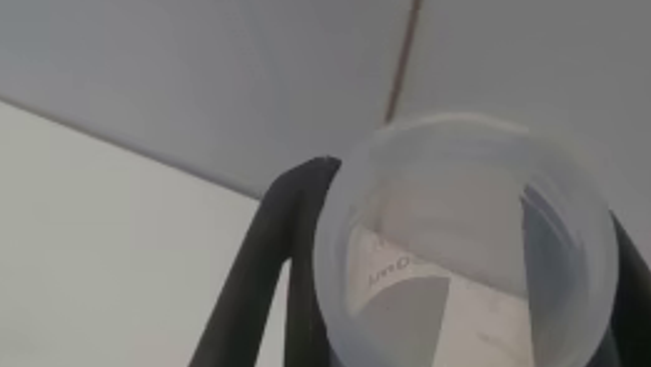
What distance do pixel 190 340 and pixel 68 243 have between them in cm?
8.3

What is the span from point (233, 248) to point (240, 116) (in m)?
0.068

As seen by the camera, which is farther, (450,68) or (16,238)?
(16,238)

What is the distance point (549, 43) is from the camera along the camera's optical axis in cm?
30.3

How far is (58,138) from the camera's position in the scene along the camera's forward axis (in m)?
0.450

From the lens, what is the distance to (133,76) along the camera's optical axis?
1.339 ft

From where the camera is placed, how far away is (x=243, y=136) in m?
0.410

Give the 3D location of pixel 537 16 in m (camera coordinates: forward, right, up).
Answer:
(0.297, 0.078, 0.061)

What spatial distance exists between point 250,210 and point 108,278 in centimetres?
8.1

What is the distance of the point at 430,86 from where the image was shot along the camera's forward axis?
34.0 centimetres

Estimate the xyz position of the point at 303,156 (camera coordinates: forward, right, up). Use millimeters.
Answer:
(403, -11, 13)

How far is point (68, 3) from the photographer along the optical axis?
0.390 m

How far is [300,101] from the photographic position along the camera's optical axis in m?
0.378

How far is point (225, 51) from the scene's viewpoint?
0.372m

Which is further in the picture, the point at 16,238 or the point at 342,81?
the point at 16,238

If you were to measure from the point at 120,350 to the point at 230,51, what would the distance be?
14.6cm

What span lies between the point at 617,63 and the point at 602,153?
0.046m

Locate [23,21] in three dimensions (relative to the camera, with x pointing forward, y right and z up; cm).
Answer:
(41.0, -14.8, 7.9)

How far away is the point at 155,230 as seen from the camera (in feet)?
1.372

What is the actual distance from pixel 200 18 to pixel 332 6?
6.6cm
